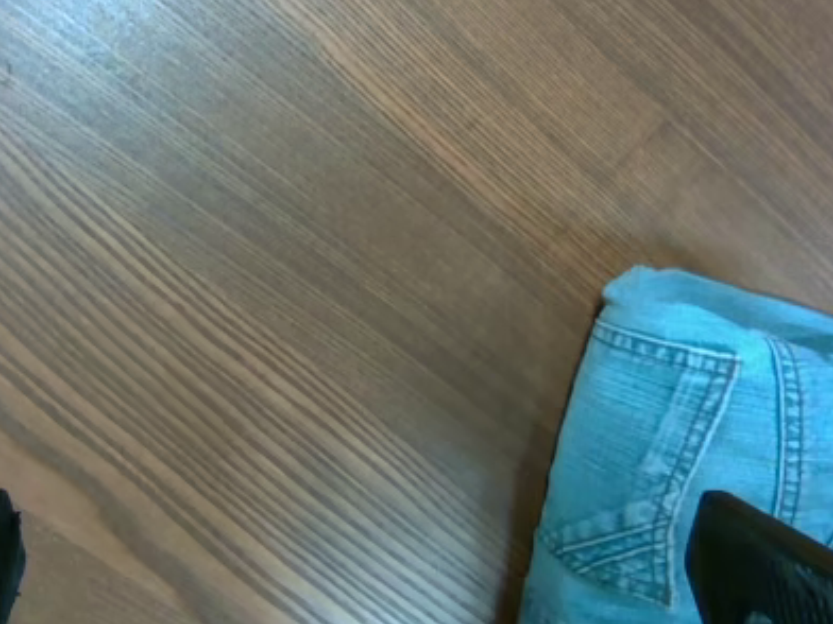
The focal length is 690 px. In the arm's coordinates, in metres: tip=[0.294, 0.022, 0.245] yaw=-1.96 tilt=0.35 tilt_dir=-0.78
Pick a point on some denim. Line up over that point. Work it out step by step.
Denim: pixel (749, 397)
Spot straight below the gripper: (287, 281)
Gap right in the picture ≈ 0.212 m
Gap up in the picture ≈ -0.049 m
Picture right, in the arm's axes = (cos(yaw), sin(yaw)) = (cos(-1.96), sin(-1.96)) = (-0.379, -0.925)
Picture up, in the arm's axes = (-sin(yaw), cos(yaw)) = (0.925, -0.379)
Move = gap right × picture right + gap up × picture up = 0.212 × (-0.379, -0.925) + (-0.049) × (0.925, -0.379) = (-0.126, -0.178) m
Goal = tip + move = (0.294, 0.022) + (-0.126, -0.178) = (0.168, -0.156) m
Distance to move = √((-0.126)² + (-0.178)²) = 0.218 m
Lined up before moving (within 0.02 m)? 0.218 ≥ 0.02, so no
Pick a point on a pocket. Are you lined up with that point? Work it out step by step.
Pocket: pixel (653, 385)
Spot straight below the gripper: (287, 281)
Gap right in the picture ≈ 0.175 m
Gap up in the picture ≈ -0.047 m
Picture right, in the arm's axes = (cos(yaw), sin(yaw)) = (cos(-1.96), sin(-1.96)) = (-0.379, -0.925)
Picture up, in the arm's axes = (-sin(yaw), cos(yaw)) = (0.925, -0.379)
Move = gap right × picture right + gap up × picture up = 0.175 × (-0.379, -0.925) + (-0.047) × (0.925, -0.379) = (-0.110, -0.144) m
Goal = tip + move = (0.294, 0.022) + (-0.110, -0.144) = (0.184, -0.122) m
Distance to move = √((-0.110)² + (-0.144)²) = 0.181 m
Lined up (within 0.02 m)? 0.181 ≥ 0.02, so no
